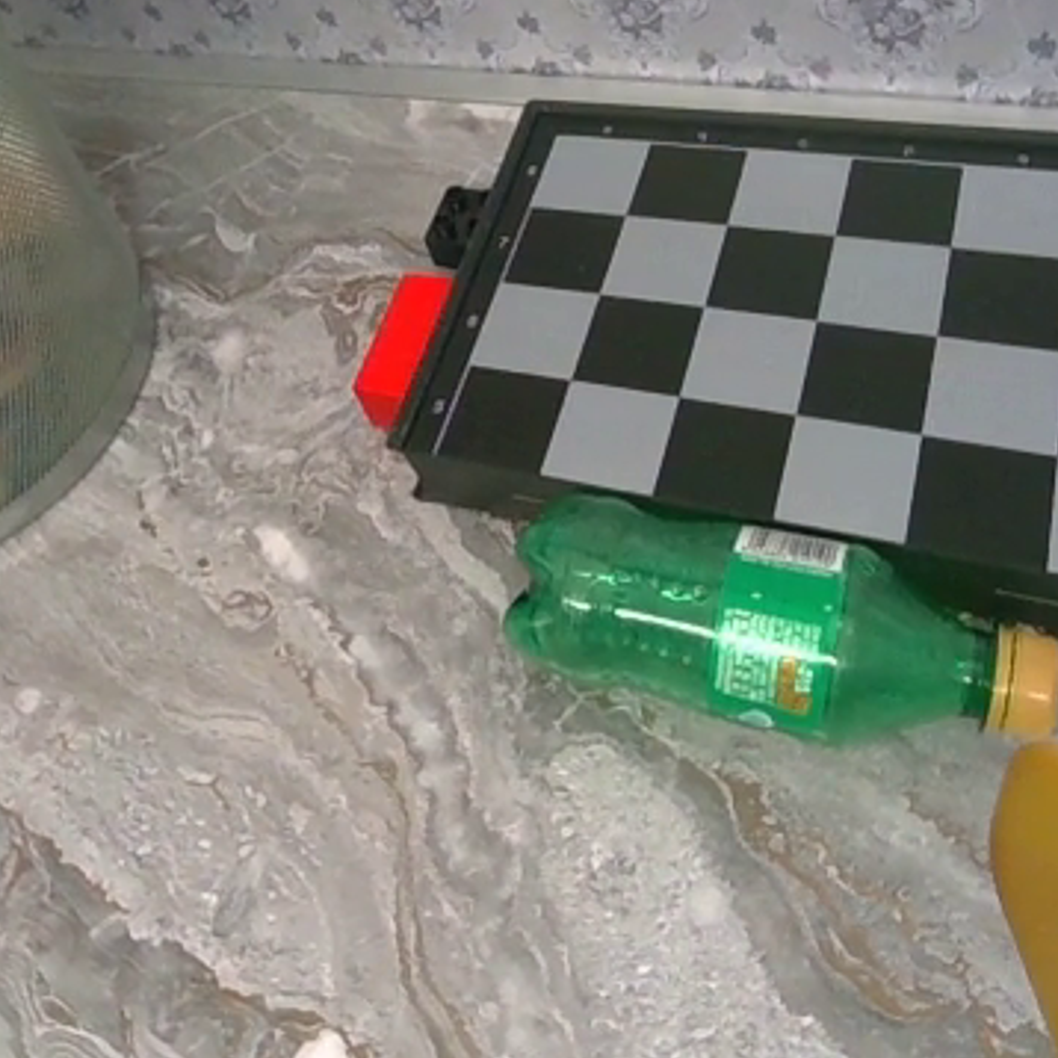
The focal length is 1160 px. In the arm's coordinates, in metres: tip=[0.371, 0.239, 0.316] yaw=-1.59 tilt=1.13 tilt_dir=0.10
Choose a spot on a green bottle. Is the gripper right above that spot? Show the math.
Green bottle: at (755, 625)
Going straight down, the gripper lands: below the image
Gap right in the image ≈ 0.039 m
Gap up in the image ≈ 0.120 m
Image right, in the arm's axes = (cos(yaw), sin(yaw)) = (cos(-1.59), sin(-1.59)) = (-0.019, -1.000)
Image up, in the arm's axes = (-sin(yaw), cos(yaw)) = (1.000, -0.019)
Move = gap right × image right + gap up × image up = 0.039 × (-0.019, -1.000) + 0.120 × (1.000, -0.019) = (0.119, -0.041) m
New position = tip + move = (0.371, 0.239) + (0.119, -0.041) = (0.490, 0.198) m
Length of the move = √(0.119² + (-0.041)²) = 0.126 m
Lined up (within 0.02 m)? 0.126 ≥ 0.02, so no
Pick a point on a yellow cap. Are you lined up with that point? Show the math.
Yellow cap: at (1024, 704)
Going straight down, the gripper lands: below the image
Gap right in the image ≈ 0.106 m
Gap up in the image ≈ 0.094 m
Image right, in the arm's axes = (cos(yaw), sin(yaw)) = (cos(-1.59), sin(-1.59)) = (-0.019, -1.000)
Image up, in the arm's axes = (-sin(yaw), cos(yaw)) = (1.000, -0.019)
Move = gap right × image right + gap up × image up = 0.106 × (-0.019, -1.000) + 0.094 × (1.000, -0.019) = (0.092, -0.108) m
New position = tip + move = (0.371, 0.239) + (0.092, -0.108) = (0.463, 0.131) m
Length of the move = √(0.092² + (-0.108)²) = 0.142 m
Lined up (within 0.02 m)? 0.142 ≥ 0.02, so no
